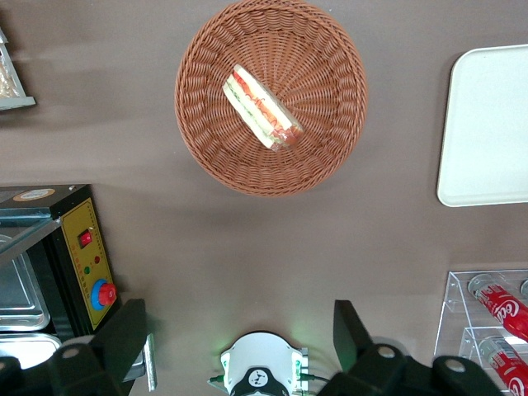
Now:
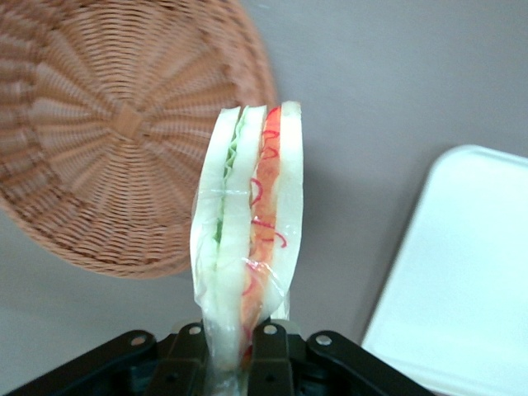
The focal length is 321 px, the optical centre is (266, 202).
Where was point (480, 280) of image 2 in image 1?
[497, 128]
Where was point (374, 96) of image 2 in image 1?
[406, 39]
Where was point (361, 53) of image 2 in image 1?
[393, 17]
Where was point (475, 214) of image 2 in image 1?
[484, 88]
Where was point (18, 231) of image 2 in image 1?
[208, 197]
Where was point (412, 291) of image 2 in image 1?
[458, 149]
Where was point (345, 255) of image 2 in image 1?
[412, 141]
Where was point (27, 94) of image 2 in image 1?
[204, 108]
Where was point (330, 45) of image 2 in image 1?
[373, 19]
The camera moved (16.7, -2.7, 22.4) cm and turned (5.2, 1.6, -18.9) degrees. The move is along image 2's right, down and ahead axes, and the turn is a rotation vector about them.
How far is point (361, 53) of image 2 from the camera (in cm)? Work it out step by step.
Match in image 1: (393, 17)
Lens distortion: small
Corrected for the turn = (393, 17) rotated by (-5.2, -1.6, 18.9) degrees = (424, 102)
Parallax in x = 424 - 361 = 63 px
Pixels from centre = 424 - 266 = 158 px
Depth = (focal length · move right - pixels from centre · move ahead) / parallax = (321 · 16.7 - 158 · 22.4) / 63 = (5360.7 - 3539.2) / 63 = 1821.5 / 63 = 28.9 cm
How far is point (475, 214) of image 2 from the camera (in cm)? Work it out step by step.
Match in image 1: (484, 88)
Lens distortion: small
Corrected for the turn = (484, 88) rotated by (-5.2, -1.6, 18.9) degrees = (487, 193)
Parallax in y = 193 - 214 = -21 px
Pixels from centre = 193 - 202 = -9 px
Depth = (focal length · move down - pixels from centre · move ahead) / parallax = (321 · (-2.7) - (-9) · 22.4) / (-21) = (-866.7 - (-201.6)) / (-21) = -665.1 / (-21) = 31.7 cm
